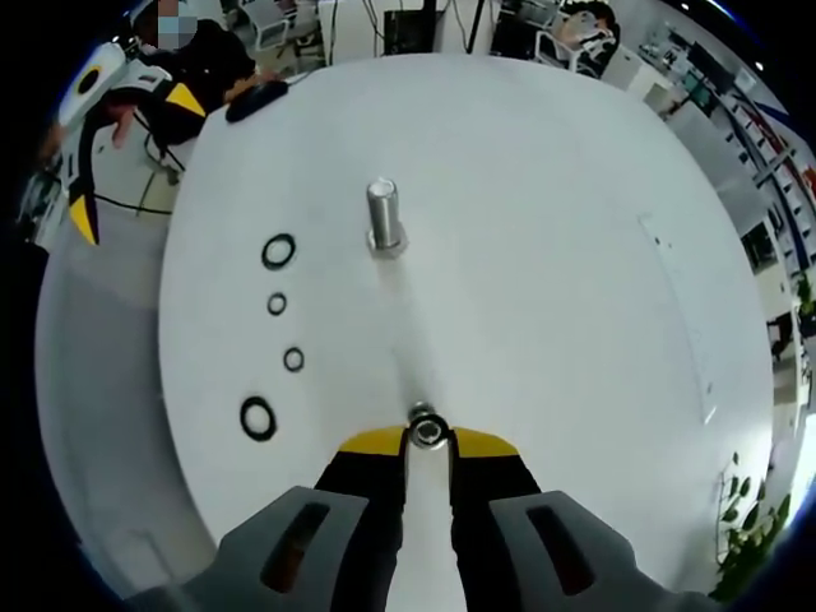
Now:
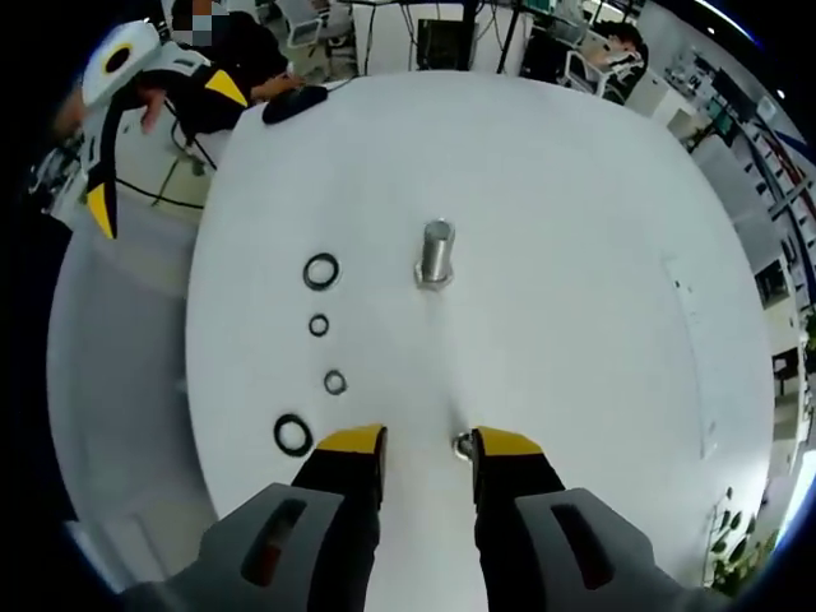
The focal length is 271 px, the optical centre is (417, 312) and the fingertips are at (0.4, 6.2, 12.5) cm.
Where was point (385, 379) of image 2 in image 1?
[342, 352]
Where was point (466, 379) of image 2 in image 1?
[424, 345]
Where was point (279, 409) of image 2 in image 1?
[244, 393]
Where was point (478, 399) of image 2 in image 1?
[440, 368]
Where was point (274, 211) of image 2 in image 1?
[236, 201]
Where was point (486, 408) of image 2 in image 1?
[448, 376]
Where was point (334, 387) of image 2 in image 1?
[294, 364]
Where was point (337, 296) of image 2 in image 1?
[294, 273]
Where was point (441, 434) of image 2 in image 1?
[398, 405]
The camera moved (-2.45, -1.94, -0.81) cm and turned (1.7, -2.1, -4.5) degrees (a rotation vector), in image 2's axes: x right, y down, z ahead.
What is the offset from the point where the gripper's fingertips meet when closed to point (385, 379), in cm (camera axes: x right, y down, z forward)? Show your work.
Match in image 1: (342, 352)
Lens distortion: small
Corrected for the turn = (342, 352) rotated by (-1.7, 2.1, 4.5) degrees = (349, 354)
Parallax in x = 349 - 385 = -36 px
Pixels from centre = 349 - 417 = -68 px
Depth = (focal length · move right - pixels from centre · move ahead) / parallax = (271 · (-2.45) - (-68) · (-0.81)) / (-36) = (-663.95 - 55.08) / (-36) = -719.03 / (-36) = 20.0 cm
Right of the camera ≈ -2.4 cm
Down from the camera ≈ 5.1 cm
Offset = (right, down, depth) - fingertips = (-2.4, 5.1, 20.0) - (0.4, 6.2, 12.5) = (-2.8, -1.1, 7.5) cm
Would the fingertips close on that exact spot? no
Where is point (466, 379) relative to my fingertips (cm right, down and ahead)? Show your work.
Match in image 1: (424, 345)
Lens distortion: small
Corrected for the turn = (424, 345) rotated by (-1.7, 2.1, 4.5) degrees = (431, 354)
Parallax in x = 431 - 466 = -35 px
Pixels from centre = 431 - 417 = 14 px
Depth = (focal length · move right - pixels from centre · move ahead) / parallax = (271 · (-2.45) - 14 · (-0.81)) / (-35) = (-663.95 - (-11.34)) / (-35) = -652.61 / (-35) = 18.6 cm
Right of the camera ≈ 3.4 cm
Down from the camera ≈ 4.8 cm
Offset = (right, down, depth) - fingertips = (3.4, 4.8, 18.6) - (0.4, 6.2, 12.5) = (3.0, -1.4, 6.1) cm
Would the fingertips close on that exact spot? no
